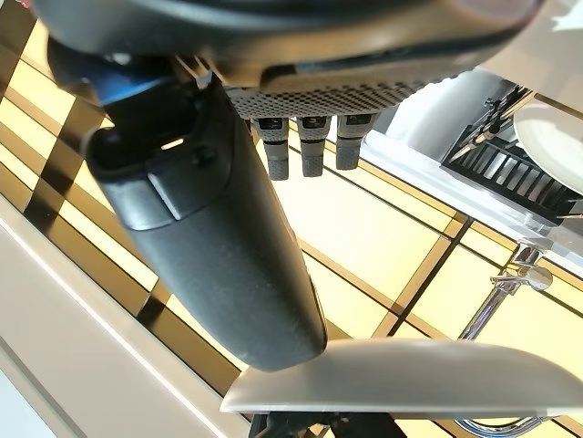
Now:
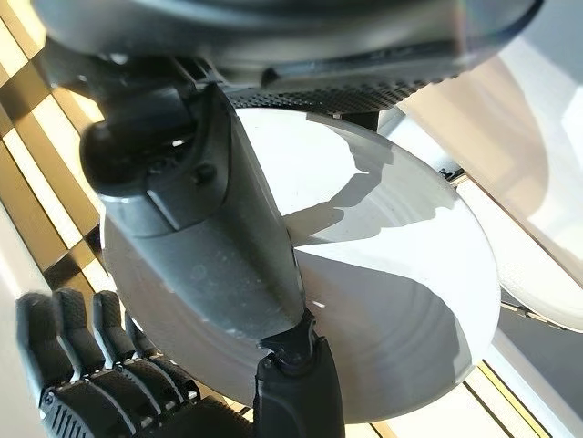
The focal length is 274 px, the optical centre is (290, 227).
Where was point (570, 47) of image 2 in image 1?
out of view
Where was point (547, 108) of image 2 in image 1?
out of view
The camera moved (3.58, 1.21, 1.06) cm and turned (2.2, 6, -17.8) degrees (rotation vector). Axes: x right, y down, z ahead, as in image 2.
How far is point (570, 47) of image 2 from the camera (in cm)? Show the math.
Match in image 1: out of view, so can't triangulate
Depth by eye ≈ 9.8 cm
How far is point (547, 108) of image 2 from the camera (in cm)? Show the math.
Match in image 1: out of view, so can't triangulate
Depth by eye ≈ 11.4 cm
